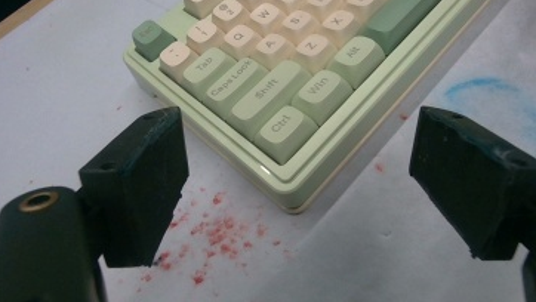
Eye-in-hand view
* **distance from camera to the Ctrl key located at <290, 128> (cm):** 12.9
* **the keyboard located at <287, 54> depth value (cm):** 15.5
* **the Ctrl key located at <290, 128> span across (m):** 0.022
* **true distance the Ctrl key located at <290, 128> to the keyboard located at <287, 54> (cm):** 4.6
